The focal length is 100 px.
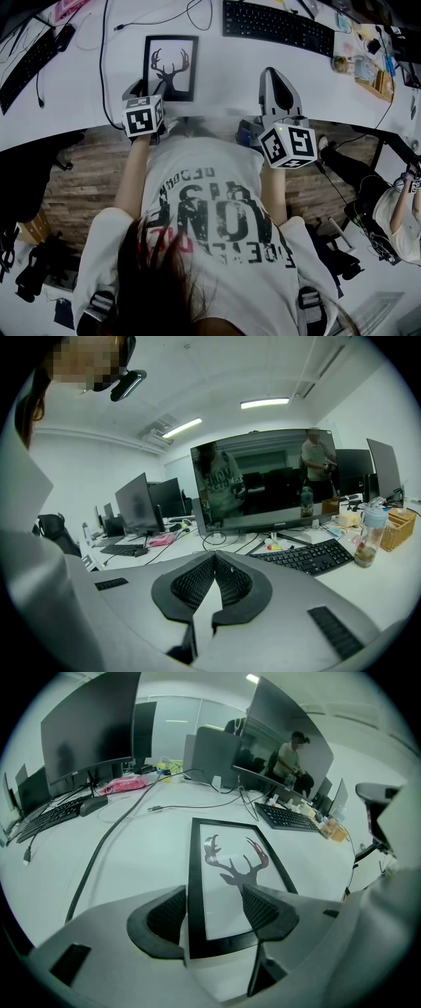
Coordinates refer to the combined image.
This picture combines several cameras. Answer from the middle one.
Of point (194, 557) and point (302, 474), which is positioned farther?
point (302, 474)

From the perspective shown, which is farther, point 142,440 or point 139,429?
point 142,440

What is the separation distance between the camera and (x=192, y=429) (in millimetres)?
2644

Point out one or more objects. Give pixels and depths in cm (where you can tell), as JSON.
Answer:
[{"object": "monitor", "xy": [262, 479], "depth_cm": 32.4}, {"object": "bottle", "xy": [370, 533]}]

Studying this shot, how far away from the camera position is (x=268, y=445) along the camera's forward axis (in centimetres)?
29.1

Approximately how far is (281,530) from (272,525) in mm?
163

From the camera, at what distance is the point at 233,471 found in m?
0.344

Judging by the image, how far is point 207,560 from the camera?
0.086 metres

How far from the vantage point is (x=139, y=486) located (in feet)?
1.732

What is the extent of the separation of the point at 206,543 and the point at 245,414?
3.284 m

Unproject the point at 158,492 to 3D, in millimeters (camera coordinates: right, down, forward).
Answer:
(-591, -110, 954)

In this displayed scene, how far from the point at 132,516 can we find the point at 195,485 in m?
2.506

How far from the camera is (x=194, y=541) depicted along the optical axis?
0.574 m

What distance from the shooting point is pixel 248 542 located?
42.5cm

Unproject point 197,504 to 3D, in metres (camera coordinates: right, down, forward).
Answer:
(-0.101, 0.008, 0.564)

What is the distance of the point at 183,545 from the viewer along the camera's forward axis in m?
0.535

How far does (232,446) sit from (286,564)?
43.0 cm

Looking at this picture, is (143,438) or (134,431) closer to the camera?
(134,431)
